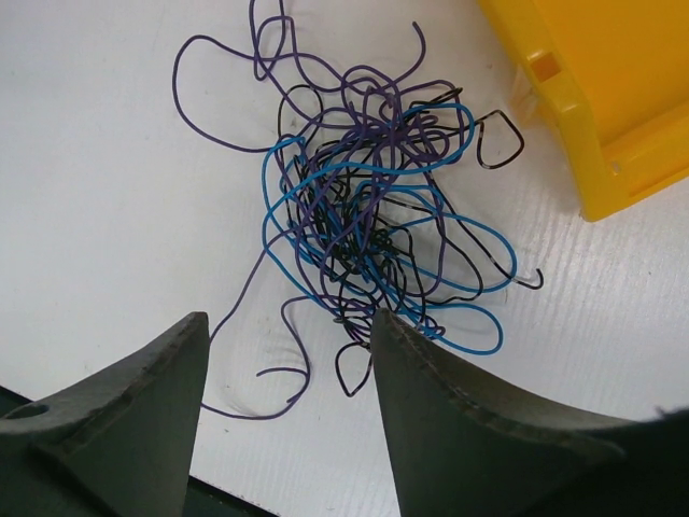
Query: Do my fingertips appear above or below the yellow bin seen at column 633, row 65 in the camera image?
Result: Below.
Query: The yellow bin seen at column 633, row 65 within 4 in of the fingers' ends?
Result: No.
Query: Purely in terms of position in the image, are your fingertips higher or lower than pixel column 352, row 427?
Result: Higher.
